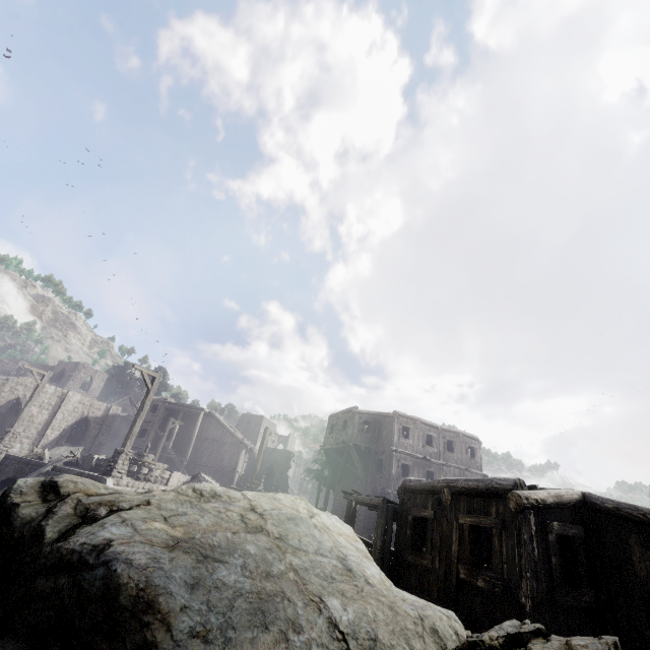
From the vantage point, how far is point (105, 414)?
37562mm

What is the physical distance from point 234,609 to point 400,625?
93.2 inches

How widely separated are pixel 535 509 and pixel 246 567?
7.01 metres

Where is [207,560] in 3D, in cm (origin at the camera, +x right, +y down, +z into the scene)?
(-131, 263, 363)

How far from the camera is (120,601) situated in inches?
112

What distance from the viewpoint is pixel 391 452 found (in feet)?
78.6

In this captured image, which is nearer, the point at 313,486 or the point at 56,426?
the point at 56,426

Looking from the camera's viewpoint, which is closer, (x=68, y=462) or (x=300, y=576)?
(x=300, y=576)

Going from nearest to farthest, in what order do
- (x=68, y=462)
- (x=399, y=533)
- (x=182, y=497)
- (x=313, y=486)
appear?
(x=182, y=497), (x=399, y=533), (x=68, y=462), (x=313, y=486)

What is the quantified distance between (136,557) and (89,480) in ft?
6.25

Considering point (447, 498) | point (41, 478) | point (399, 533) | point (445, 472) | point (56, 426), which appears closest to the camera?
point (41, 478)

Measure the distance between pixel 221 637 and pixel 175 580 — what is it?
678 millimetres

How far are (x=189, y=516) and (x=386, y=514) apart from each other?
27.5ft

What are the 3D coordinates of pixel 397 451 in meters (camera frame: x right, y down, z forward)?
(5.38, 9.36, 24.06)

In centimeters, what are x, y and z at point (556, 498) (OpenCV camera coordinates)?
(562, 421, 790)

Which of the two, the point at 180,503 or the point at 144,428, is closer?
the point at 180,503

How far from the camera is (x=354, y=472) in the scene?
25.7m

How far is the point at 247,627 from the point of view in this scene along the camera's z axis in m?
3.28

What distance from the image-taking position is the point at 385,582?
5.51 meters

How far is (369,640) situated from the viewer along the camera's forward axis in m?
3.85

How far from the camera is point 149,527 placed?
12.6 feet

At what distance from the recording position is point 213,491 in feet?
17.9

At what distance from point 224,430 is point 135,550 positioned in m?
38.1
